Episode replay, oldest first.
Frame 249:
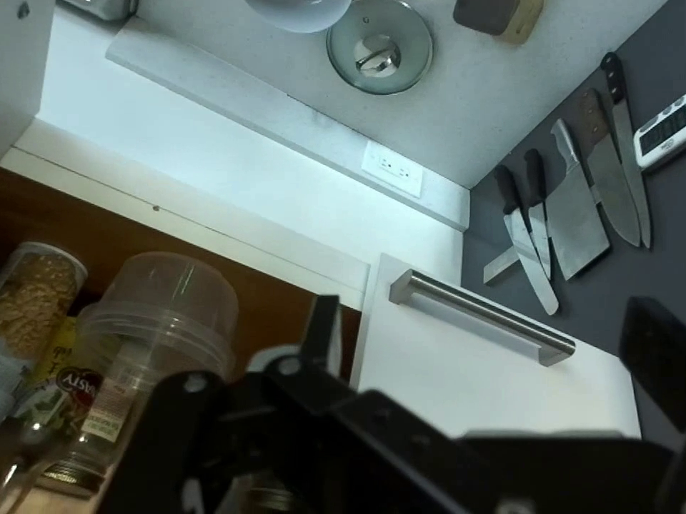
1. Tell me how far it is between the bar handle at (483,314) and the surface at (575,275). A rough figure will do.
295 mm
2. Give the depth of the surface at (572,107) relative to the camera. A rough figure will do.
810 mm
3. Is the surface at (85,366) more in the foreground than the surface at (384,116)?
yes
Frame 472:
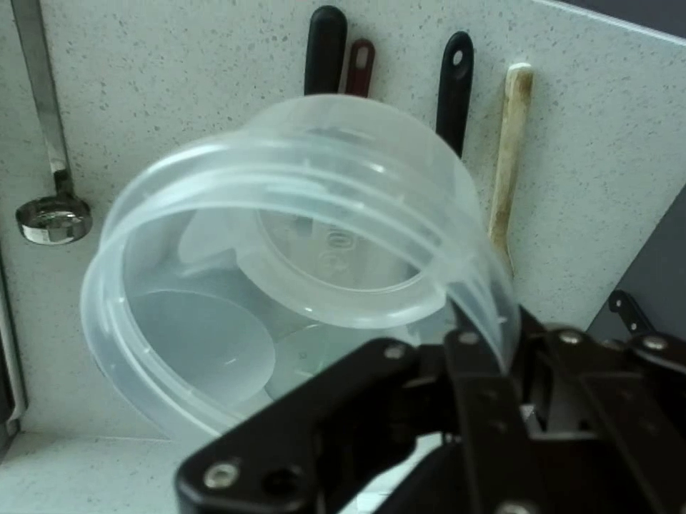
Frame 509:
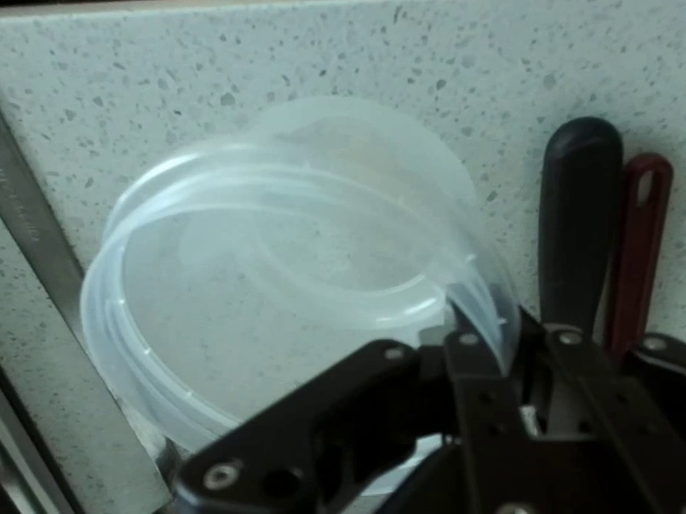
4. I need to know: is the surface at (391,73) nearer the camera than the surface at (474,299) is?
no
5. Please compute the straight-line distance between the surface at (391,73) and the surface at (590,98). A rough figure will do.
76 mm
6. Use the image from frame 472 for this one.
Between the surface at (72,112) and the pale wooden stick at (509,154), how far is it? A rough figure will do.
377 mm
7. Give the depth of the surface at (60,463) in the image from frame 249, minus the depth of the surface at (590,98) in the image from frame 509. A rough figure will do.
275 mm
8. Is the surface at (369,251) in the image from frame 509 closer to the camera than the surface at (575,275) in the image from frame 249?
yes
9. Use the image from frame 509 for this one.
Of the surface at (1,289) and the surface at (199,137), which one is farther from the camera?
the surface at (1,289)
